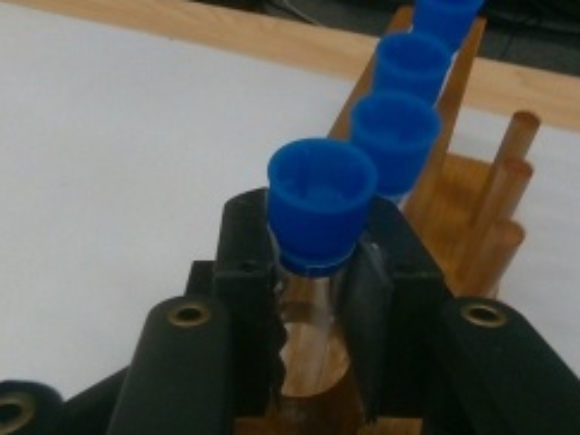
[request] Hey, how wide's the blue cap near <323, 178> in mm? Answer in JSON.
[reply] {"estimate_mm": 15}
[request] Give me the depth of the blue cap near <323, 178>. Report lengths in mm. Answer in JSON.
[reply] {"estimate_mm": 84}
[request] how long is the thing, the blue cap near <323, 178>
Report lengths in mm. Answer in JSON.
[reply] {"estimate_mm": 22}
